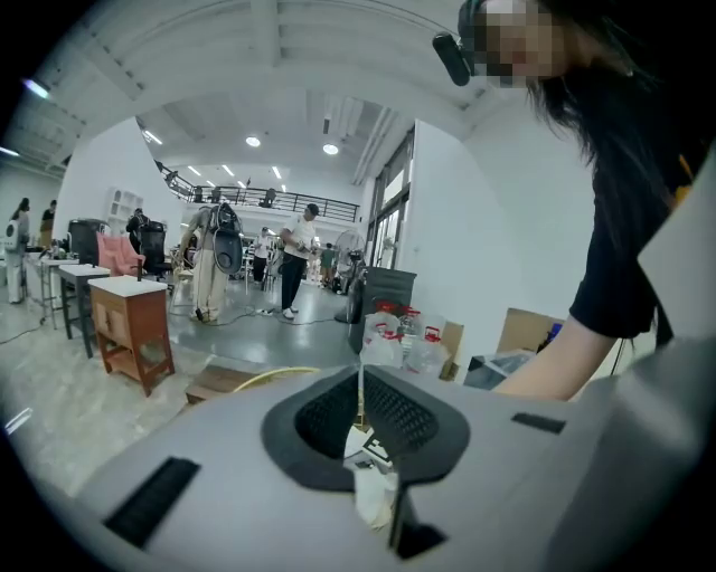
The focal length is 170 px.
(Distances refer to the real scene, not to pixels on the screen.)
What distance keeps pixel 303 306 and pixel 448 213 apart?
262.9 cm

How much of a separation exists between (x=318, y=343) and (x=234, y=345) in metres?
0.80

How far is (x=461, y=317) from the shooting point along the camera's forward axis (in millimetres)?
1286

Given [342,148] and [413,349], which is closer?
[413,349]

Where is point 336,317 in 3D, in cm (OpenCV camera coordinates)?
(-35.9, 52.6, 261.7)

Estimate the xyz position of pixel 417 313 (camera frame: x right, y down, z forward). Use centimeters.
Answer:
(50.7, 24.9, 140.0)

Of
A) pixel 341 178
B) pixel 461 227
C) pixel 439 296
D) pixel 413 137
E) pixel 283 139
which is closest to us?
pixel 461 227

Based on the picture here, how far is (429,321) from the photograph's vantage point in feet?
4.71

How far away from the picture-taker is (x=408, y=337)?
4.438 feet

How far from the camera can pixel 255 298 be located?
283.1 centimetres

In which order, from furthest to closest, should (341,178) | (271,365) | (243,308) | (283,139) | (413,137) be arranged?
1. (341,178)
2. (283,139)
3. (413,137)
4. (243,308)
5. (271,365)

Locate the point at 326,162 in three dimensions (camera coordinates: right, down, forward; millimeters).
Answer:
(-1204, -4490, 5346)

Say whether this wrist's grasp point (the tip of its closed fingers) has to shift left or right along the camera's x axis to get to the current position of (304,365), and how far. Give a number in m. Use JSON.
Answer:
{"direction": "left", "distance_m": 0.439}

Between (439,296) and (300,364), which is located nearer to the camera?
(300,364)

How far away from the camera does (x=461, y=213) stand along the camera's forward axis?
1389 millimetres

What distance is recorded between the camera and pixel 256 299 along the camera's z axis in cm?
276.5

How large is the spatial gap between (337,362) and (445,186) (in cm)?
215.1

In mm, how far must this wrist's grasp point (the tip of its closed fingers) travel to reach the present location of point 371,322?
1279

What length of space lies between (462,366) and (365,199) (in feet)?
19.91

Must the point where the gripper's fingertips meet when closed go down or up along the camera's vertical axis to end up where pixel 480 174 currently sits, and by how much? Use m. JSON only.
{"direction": "up", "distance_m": 1.024}

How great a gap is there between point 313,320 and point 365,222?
177.19 inches

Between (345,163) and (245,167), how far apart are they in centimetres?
375.6

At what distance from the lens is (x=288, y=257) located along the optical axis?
2219 mm

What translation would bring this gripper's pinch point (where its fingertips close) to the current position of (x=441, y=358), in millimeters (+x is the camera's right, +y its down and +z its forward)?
(570, 464, 954)

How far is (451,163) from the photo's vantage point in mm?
1517

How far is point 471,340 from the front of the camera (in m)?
1.14
